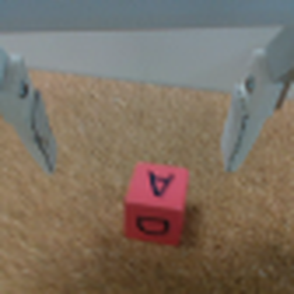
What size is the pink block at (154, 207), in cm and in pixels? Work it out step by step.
Real size ≈ 4.4 cm
Endpoints: (151, 239), (159, 165)
Size in pixels = √((159 − 151)² + (239 − 165)²) = 74 px
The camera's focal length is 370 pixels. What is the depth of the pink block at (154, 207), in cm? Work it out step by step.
Depth = focal length × real size / size in pixels = 370 × 4.4 / 74 = 22.0 cm
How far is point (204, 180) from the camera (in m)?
0.27
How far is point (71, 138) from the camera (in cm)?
29.9
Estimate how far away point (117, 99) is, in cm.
34.3
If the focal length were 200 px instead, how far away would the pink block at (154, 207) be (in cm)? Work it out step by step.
Depth = focal length × real size / size in pixels = 200 × 4.4 / 74 = 11.9 cm
